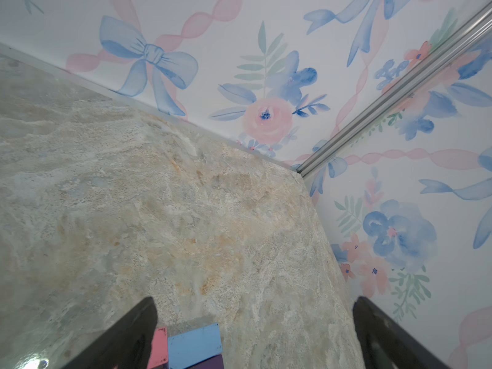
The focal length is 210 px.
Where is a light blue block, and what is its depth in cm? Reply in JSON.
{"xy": [194, 346], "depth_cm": 21.8}
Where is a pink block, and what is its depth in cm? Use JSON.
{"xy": [159, 355], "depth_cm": 19.6}
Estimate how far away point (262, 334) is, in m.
0.29
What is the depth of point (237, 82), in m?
0.42
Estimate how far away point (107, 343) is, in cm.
6.7
